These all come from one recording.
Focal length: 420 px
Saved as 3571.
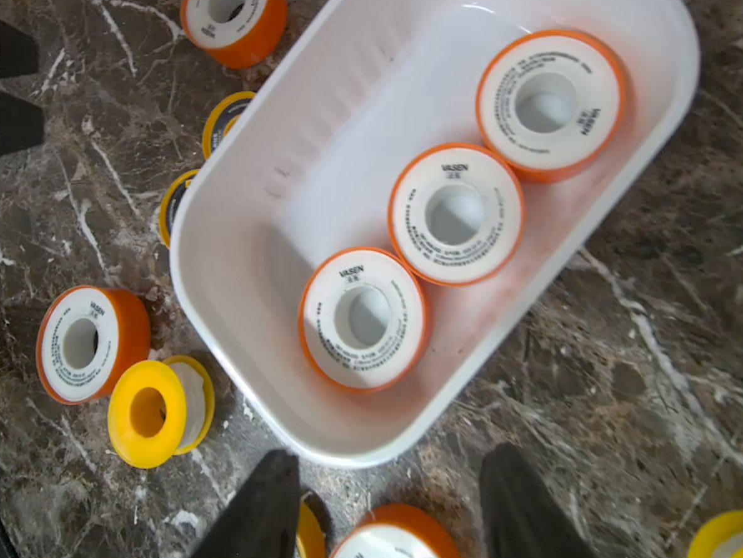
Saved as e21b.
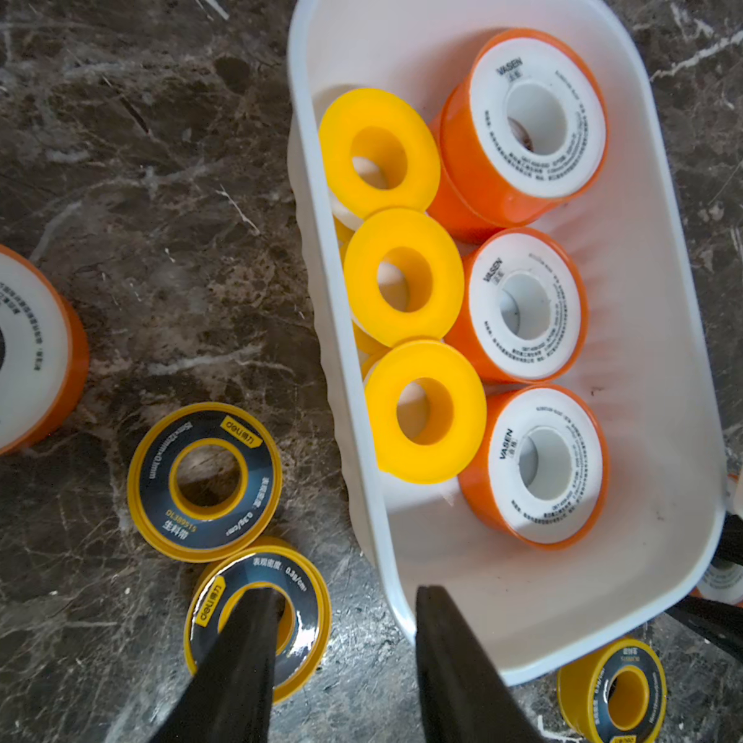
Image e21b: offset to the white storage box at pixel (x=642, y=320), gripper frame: Right: 14.0 cm, up: 2.0 cm, forward: 12.2 cm.
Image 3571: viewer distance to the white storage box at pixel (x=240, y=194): 24.3 cm.
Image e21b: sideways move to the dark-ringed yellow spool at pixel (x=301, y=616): Left: 1.7 cm.
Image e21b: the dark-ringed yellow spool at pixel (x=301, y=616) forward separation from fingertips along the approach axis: 4.5 cm.
